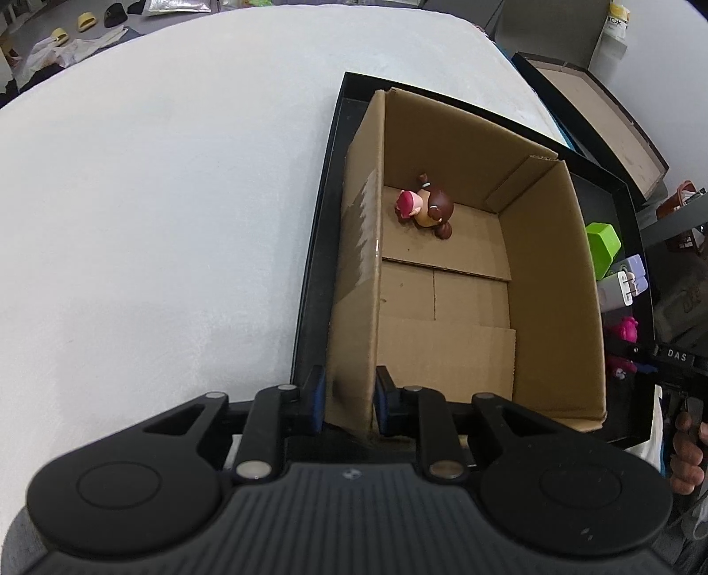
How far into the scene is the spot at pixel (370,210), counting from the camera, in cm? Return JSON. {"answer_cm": 15.3}
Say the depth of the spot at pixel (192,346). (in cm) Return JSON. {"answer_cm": 20.9}
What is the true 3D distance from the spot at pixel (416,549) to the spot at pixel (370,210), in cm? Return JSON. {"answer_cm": 13.9}
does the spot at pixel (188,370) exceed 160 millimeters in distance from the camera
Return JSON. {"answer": true}
